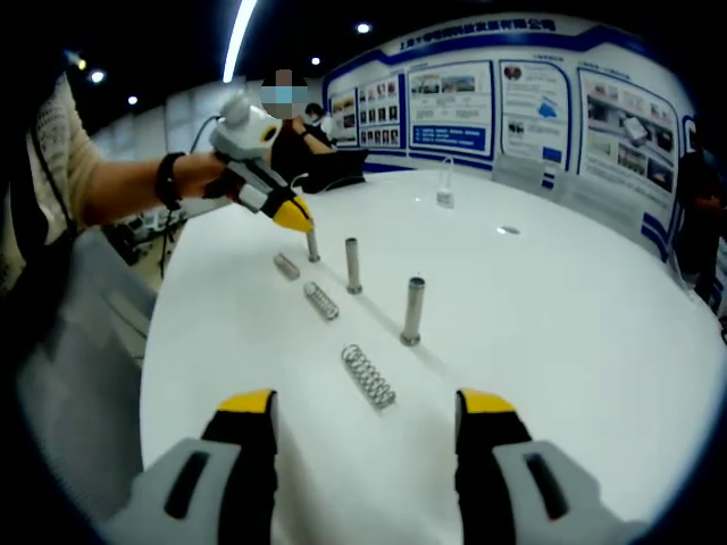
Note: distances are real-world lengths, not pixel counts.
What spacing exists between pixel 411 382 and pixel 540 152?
85.50 inches

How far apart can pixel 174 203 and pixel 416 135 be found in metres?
2.895

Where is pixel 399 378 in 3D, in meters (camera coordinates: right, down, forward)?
(0.023, 0.070, 0.160)

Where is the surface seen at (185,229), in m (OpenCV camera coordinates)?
(-0.494, -0.138, 0.503)

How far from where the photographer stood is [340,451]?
0.115 metres

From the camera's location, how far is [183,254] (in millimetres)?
362

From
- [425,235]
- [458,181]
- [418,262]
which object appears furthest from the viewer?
[458,181]

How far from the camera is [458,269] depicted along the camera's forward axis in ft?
0.926

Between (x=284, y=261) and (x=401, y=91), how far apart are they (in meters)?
3.133

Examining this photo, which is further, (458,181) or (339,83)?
(339,83)

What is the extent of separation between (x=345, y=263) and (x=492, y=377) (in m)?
0.214

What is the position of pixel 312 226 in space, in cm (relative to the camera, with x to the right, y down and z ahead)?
(-6.7, -6.6, 28.2)

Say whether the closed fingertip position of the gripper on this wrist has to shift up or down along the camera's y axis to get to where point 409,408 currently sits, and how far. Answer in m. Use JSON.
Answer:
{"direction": "down", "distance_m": 0.022}

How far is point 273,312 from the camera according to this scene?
22.4cm

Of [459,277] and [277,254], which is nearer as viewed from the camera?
[459,277]

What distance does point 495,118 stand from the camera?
5.130 feet

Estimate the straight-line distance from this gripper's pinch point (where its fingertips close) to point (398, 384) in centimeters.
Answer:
3.7

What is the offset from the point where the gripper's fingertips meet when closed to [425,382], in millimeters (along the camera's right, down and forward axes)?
(37, 11, 31)

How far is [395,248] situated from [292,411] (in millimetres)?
255

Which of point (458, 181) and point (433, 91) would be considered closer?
point (458, 181)

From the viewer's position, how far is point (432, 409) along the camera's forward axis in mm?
137

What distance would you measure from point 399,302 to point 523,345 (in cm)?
12.7

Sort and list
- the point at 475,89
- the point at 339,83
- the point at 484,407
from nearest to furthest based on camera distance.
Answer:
the point at 484,407 → the point at 475,89 → the point at 339,83

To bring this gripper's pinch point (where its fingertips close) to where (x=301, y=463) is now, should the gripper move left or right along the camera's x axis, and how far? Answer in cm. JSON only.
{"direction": "left", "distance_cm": 4.3}

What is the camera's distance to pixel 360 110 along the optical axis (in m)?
3.075

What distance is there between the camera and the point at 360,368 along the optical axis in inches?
6.31

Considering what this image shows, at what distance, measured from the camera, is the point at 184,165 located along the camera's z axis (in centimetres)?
19.9
